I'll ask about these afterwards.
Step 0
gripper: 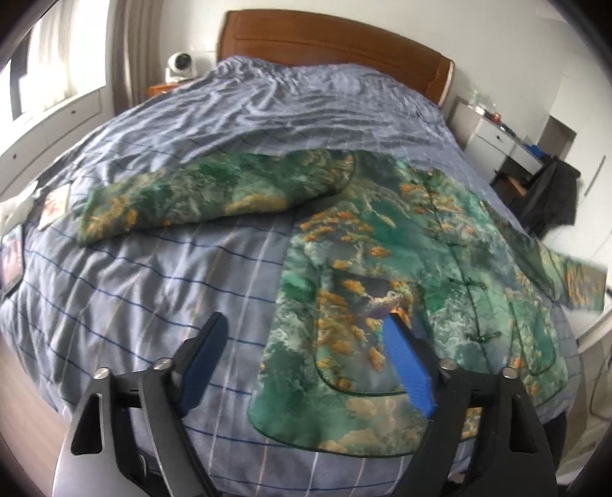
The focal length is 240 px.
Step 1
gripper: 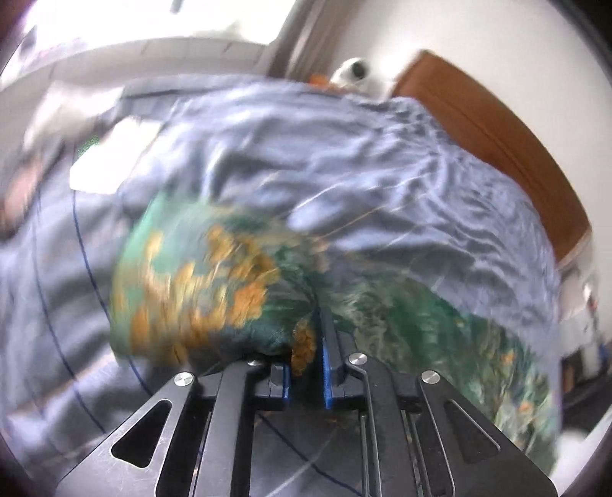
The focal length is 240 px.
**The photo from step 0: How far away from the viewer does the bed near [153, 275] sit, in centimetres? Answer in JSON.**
{"result_cm": 23.0}

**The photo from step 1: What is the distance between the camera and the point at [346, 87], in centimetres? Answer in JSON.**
{"result_cm": 144.3}

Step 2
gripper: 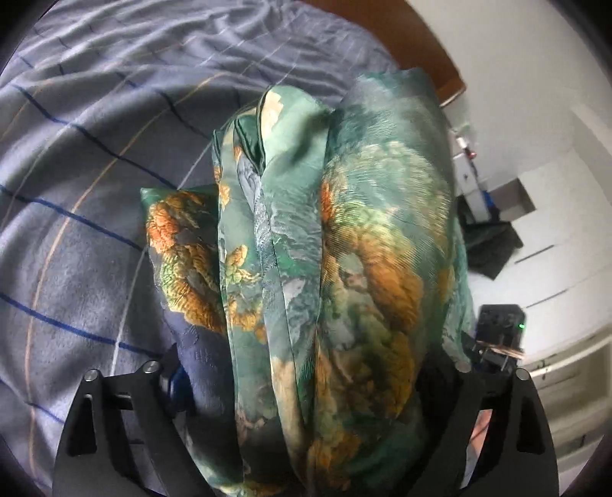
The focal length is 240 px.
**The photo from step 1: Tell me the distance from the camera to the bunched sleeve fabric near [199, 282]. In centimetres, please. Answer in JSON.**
{"result_cm": 9.7}

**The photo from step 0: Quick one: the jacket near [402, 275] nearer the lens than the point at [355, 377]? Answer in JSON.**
{"result": false}

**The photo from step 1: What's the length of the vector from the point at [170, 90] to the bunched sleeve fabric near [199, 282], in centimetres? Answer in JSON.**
{"result_cm": 41.6}

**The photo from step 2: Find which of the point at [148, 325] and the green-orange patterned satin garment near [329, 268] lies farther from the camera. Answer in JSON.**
{"result": "point at [148, 325]"}

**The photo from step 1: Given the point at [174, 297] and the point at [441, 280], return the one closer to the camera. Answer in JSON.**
{"result": "point at [174, 297]"}

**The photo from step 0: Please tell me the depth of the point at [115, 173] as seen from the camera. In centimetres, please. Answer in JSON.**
{"result_cm": 32.7}

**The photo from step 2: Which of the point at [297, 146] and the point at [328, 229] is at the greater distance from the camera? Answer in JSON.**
{"result": "point at [297, 146]"}

